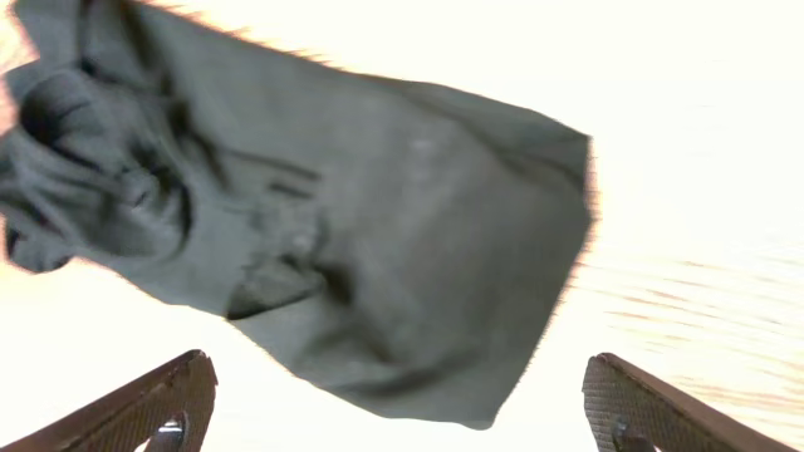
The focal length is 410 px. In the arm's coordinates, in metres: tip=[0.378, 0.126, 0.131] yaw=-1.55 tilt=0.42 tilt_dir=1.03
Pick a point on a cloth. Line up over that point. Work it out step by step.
Cloth: pixel (344, 207)
Spot straight below the gripper: (489, 239)
Offset right in the image ≈ -0.089 m
Offset up in the image ≈ 0.012 m
Image right, in the arm's axes = (cos(yaw), sin(yaw)) = (cos(-1.55), sin(-1.55)) = (0.021, -1.000)
Image up, in the arm's axes = (-sin(yaw), cos(yaw)) = (1.000, 0.021)
Move = offset right * image right + offset up * image up = -0.089 * (0.021, -1.000) + 0.012 * (1.000, 0.021) = (0.010, 0.089) m
Target = tip + move = (0.378, 0.126) + (0.010, 0.089) = (0.388, 0.215) m
Length of the move = sqrt(0.010^2 + 0.089^2) = 0.090 m
Lined up before moving (within 0.02 m)? 0.090 >= 0.02, so no
